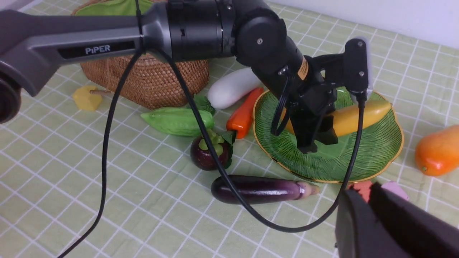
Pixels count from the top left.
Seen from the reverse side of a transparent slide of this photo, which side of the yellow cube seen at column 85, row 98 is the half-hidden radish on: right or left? left
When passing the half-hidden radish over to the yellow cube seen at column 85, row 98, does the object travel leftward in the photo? yes
